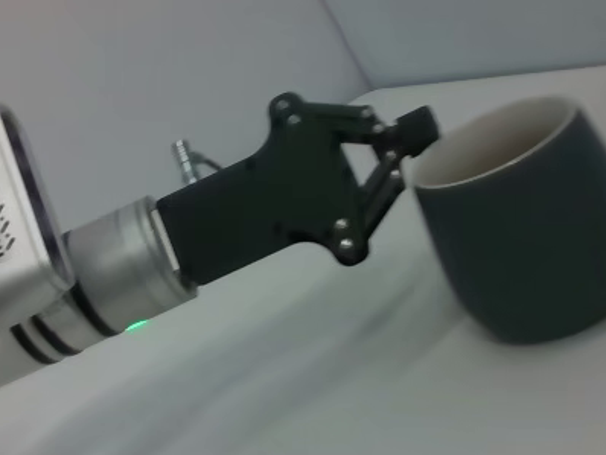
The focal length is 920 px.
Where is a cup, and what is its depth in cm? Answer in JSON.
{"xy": [536, 222], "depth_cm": 38.2}
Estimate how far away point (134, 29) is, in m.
0.836
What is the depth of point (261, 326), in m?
0.586
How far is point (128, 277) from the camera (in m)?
0.418
